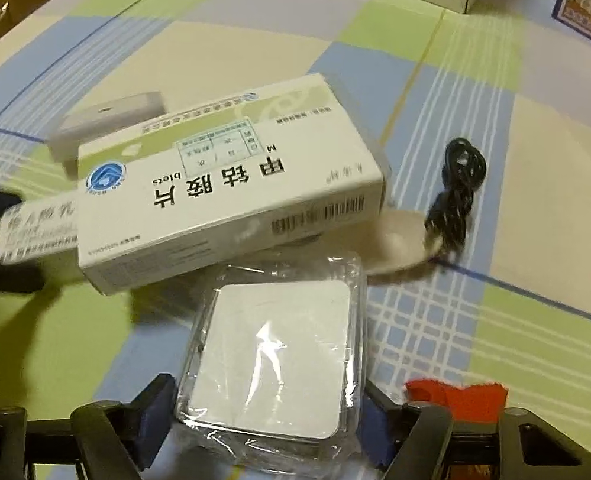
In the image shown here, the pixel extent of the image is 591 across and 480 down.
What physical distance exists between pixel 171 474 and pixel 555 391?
0.561 feet

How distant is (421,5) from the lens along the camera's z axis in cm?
37.2

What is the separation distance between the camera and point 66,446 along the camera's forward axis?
0.075 meters

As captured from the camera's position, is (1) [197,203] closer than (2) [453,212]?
Yes

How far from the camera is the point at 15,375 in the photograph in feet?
0.558

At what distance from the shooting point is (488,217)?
0.225 meters

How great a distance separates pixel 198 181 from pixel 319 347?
0.074 m

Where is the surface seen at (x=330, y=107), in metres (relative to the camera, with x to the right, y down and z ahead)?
(0.015, -0.054, 0.176)

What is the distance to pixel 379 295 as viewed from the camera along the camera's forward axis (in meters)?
0.199

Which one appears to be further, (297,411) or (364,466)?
(364,466)

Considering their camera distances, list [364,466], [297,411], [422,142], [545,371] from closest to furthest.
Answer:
[297,411], [364,466], [545,371], [422,142]

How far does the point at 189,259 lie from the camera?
0.155 meters

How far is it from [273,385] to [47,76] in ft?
1.081

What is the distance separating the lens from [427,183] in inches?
9.37

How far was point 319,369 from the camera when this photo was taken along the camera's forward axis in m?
0.130

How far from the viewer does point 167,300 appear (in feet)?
0.643

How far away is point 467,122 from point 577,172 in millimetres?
82

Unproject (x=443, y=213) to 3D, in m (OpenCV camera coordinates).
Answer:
(0.071, -0.013, 0.204)

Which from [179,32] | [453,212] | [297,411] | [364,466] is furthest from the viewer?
[179,32]

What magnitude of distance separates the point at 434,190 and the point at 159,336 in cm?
16.1

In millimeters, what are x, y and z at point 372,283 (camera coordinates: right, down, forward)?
(36, 20, 202)

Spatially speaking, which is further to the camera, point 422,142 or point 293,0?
point 293,0

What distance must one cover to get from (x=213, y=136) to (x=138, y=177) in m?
0.032
